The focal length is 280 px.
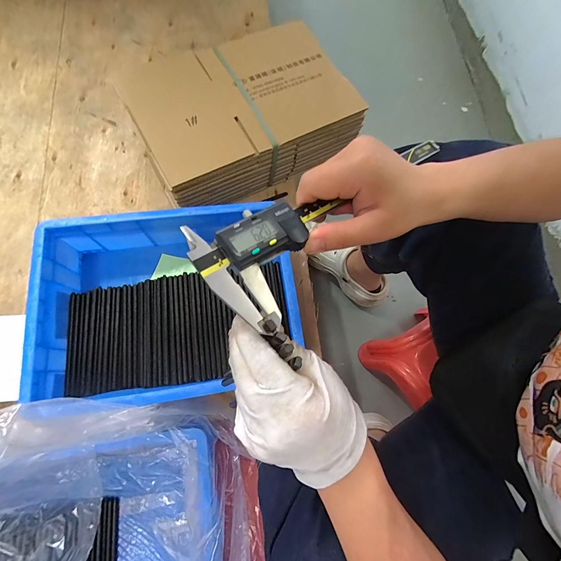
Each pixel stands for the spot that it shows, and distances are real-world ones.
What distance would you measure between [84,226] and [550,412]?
0.63 m

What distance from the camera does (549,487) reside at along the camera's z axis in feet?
0.65

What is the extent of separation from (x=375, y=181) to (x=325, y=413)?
148 mm

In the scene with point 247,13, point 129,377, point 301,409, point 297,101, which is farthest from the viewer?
point 247,13

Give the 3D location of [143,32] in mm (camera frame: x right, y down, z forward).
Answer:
(-365, -659, 755)

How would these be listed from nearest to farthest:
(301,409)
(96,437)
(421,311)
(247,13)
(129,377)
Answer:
(301,409) < (96,437) < (129,377) < (421,311) < (247,13)

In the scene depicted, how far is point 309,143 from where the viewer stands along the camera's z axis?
57.7cm

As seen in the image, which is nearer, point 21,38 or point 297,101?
point 297,101

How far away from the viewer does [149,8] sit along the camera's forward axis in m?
0.81

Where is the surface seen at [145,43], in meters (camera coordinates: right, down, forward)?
(-0.356, -0.625, 0.749)

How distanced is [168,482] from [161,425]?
16.0 cm

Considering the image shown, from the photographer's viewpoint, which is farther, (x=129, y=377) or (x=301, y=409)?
(x=129, y=377)

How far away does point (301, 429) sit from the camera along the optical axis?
15.6 centimetres

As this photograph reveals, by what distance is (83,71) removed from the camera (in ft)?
2.35

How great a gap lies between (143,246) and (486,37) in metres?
1.23

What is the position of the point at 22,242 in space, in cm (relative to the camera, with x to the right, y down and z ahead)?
(-52.1, -7.7, 57.3)

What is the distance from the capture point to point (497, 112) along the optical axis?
2.998 feet

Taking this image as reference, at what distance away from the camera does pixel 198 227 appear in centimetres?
53.7

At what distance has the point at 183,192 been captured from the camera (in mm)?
509

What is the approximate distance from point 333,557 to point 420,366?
0.39 metres

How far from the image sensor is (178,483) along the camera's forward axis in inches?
19.43

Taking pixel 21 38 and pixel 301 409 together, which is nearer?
pixel 301 409

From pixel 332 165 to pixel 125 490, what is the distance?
0.61 metres
